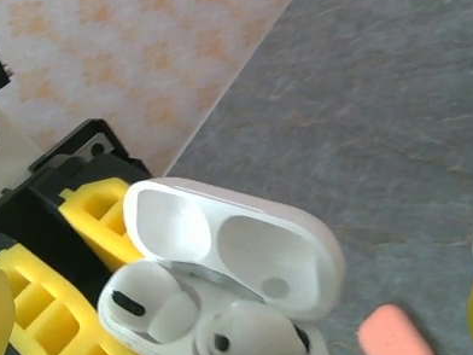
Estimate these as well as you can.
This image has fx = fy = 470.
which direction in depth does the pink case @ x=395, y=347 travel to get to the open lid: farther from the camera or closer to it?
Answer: Closer.
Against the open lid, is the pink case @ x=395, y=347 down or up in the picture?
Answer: Down.
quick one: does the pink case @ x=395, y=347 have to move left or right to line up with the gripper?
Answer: Left.
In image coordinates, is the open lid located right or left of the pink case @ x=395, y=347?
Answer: Left.
